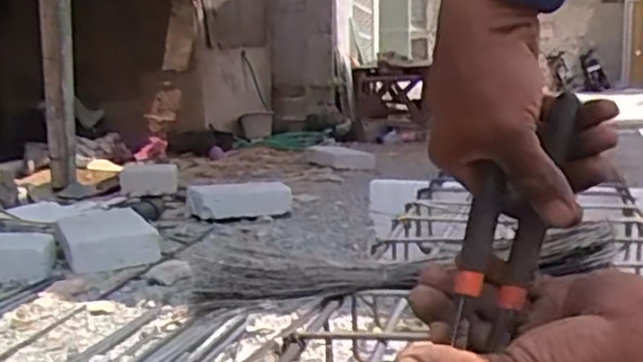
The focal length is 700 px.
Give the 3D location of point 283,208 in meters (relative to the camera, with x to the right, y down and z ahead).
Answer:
(-0.110, 0.080, 2.020)

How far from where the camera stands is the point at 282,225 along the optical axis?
74.88 inches

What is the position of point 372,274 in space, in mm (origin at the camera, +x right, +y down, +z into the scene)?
(52, 95, 714)

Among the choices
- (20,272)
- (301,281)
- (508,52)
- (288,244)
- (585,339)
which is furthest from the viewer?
(288,244)

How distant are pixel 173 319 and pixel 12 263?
46.8 centimetres

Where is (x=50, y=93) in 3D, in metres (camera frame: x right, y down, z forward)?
(-1.023, -0.329, 2.624)

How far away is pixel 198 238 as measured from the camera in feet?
5.95

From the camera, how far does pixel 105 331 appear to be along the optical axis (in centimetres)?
118.1

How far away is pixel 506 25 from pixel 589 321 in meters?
0.15

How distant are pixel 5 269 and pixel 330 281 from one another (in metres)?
0.97

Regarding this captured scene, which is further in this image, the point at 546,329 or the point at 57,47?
the point at 57,47

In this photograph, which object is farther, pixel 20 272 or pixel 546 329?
pixel 20 272

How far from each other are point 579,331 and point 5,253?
1.35 metres

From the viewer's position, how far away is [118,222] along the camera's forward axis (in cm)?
162.9

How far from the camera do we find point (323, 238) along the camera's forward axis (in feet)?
5.82

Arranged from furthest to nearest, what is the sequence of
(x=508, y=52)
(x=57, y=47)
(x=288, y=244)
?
(x=57, y=47) → (x=288, y=244) → (x=508, y=52)

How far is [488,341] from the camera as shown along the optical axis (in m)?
0.39

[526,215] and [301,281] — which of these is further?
[301,281]

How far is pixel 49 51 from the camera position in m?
2.69

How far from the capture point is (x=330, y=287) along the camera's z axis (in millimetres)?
711

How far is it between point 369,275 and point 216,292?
0.16 metres

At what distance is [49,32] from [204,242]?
55.95 inches

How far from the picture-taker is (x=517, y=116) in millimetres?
348
